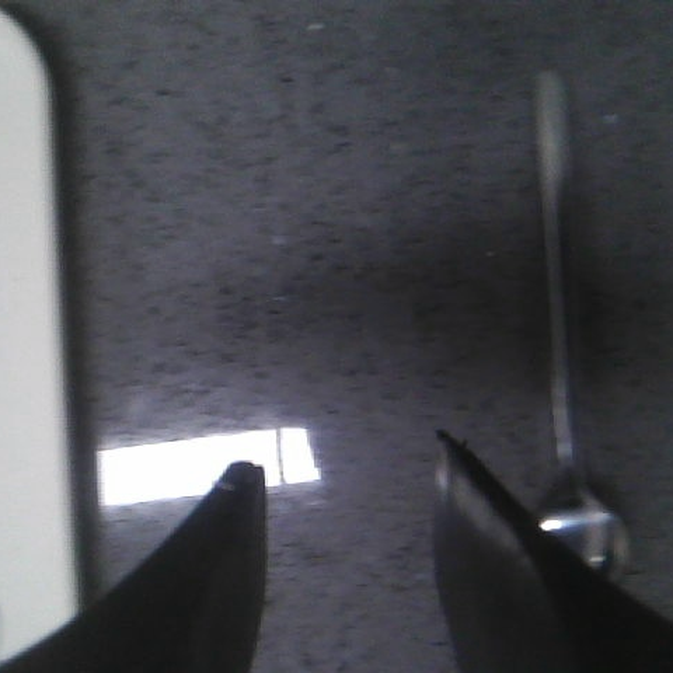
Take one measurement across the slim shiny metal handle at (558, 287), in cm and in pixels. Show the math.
Actual span: about 13.3 cm
Opposite edges: (549, 72), (566, 469)
Span in pixels = sqrt((566 - 549)^2 + (469 - 72)^2) = 397 px
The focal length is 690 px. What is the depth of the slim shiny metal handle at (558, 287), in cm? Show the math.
Distance from the camera = focal length * actual span / span in pixels = 690 * 13.3 / 397 = 23.1 cm
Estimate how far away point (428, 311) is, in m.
0.233
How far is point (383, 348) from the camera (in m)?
0.233
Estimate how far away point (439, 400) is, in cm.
23.4
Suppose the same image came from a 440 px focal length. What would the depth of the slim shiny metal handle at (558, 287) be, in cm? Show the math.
Distance from the camera = focal length * actual span / span in pixels = 440 * 13.3 / 397 = 14.7 cm
